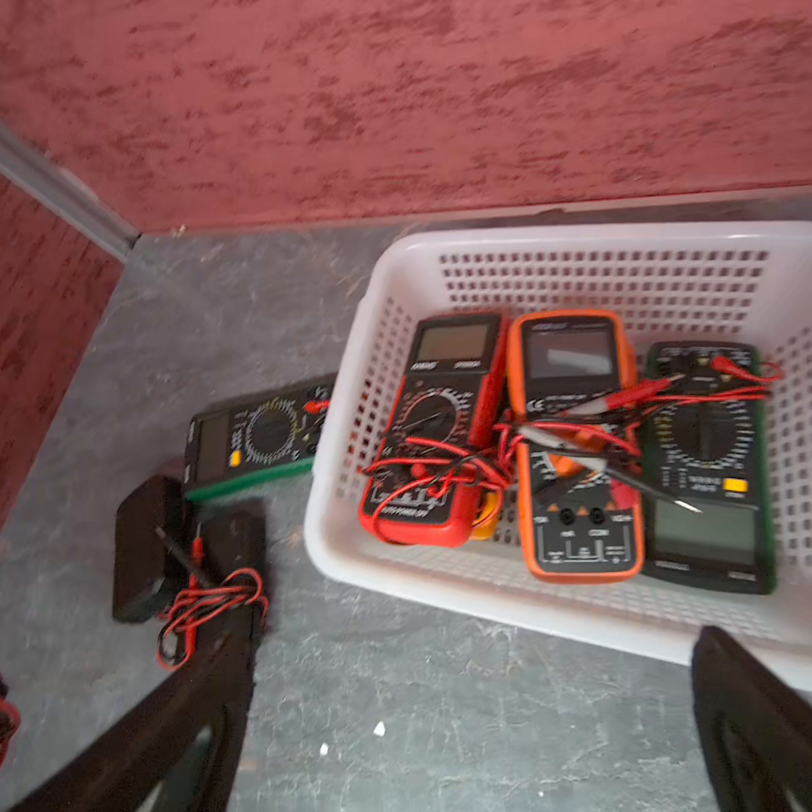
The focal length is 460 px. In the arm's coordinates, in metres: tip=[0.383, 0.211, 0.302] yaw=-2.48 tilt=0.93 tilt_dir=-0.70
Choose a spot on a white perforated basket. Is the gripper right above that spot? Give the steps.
White perforated basket: at (595, 242)
Spot straight below the gripper: (567, 638)
Gap right in the picture ≈ 0.051 m
Gap up in the picture ≈ 0.257 m
Picture right, in the arm's axes = (cos(yaw), sin(yaw)) = (cos(-2.48), sin(-2.48)) = (-0.789, -0.614)
Picture up, in the arm's axes = (-sin(yaw), cos(yaw)) = (0.614, -0.789)
Move = gap right × picture right + gap up × picture up = 0.051 × (-0.789, -0.614) + 0.257 × (0.614, -0.789) = (0.118, -0.234) m
Target = tip + move = (0.383, 0.211) + (0.118, -0.234) = (0.501, -0.023) m
Distance to move = √(0.118² + (-0.234)²) = 0.262 m
Lined up (within 0.02 m)? 0.262 ≥ 0.02, so no
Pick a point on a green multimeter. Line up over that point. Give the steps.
Green multimeter: at (256, 435)
Spot straight below the gripper: (567, 638)
Gap right in the picture ≈ -0.287 m
Gap up in the picture ≈ 0.168 m
Picture right, in the arm's axes = (cos(yaw), sin(yaw)) = (cos(-2.48), sin(-2.48)) = (-0.789, -0.614)
Picture up, in the arm's axes = (-sin(yaw), cos(yaw)) = (0.614, -0.789)
Move = gap right × picture right + gap up × picture up = -0.287 × (-0.789, -0.614) + 0.168 × (0.614, -0.789) = (0.330, 0.044) m
Target = tip + move = (0.383, 0.211) + (0.330, 0.044) = (0.713, 0.255) m
Distance to move = √(0.330² + 0.044²) = 0.333 m
Lined up already (within 0.02 m)? 0.333 ≥ 0.02, so no
